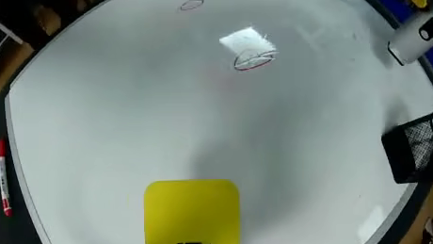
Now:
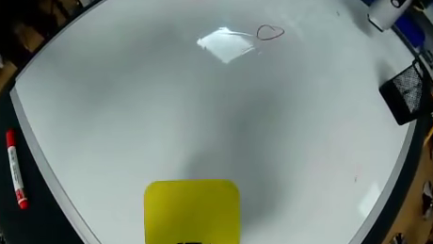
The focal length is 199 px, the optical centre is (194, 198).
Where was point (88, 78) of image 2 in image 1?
[61, 105]
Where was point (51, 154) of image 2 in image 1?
[28, 175]
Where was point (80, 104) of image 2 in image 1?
[52, 132]
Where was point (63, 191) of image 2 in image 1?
[36, 211]
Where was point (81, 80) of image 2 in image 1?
[56, 105]
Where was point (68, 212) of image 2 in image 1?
[39, 230]
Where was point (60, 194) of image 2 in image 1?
[34, 213]
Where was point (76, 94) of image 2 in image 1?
[50, 120]
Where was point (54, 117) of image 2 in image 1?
[33, 139]
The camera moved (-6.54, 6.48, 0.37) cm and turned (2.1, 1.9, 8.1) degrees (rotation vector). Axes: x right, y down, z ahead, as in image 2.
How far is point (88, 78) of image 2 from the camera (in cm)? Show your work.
Same point in image 1: (61, 105)
Lens distortion: too large to triangulate
Estimated depth ≈ 20.1 cm
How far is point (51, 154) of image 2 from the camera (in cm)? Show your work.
Same point in image 1: (28, 175)
Lens distortion: too large to triangulate
Estimated depth ≈ 20.1 cm
